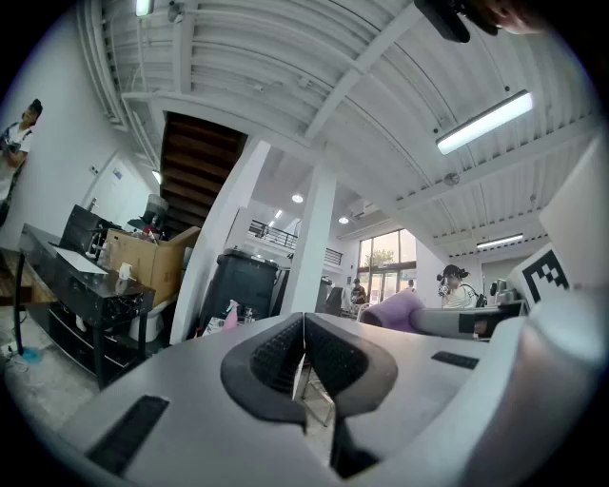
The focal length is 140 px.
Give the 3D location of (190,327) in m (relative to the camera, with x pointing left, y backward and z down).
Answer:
(1.023, -1.010, 0.766)

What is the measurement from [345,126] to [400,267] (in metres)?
5.726

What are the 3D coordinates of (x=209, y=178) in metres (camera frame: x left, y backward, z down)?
(1.436, -1.889, -1.015)

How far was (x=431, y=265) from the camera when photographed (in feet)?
13.366

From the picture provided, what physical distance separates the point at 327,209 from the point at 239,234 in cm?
144.4

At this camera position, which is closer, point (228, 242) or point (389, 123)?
point (389, 123)

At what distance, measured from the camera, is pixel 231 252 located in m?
1.122

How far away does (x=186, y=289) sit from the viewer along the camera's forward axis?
2.968 feet

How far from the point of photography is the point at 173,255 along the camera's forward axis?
881 mm

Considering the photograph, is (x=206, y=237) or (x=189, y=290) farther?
(x=206, y=237)

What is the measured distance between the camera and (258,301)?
1196 millimetres

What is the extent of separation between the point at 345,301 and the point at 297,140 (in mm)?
2159

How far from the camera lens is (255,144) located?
1420 millimetres

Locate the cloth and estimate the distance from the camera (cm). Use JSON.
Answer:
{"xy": [395, 311], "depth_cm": 14.6}

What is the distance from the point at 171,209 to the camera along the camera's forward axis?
6.700 ft

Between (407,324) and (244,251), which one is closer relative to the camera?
(407,324)

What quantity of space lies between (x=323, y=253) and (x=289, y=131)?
1.382 metres

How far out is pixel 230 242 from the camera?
2.043 meters
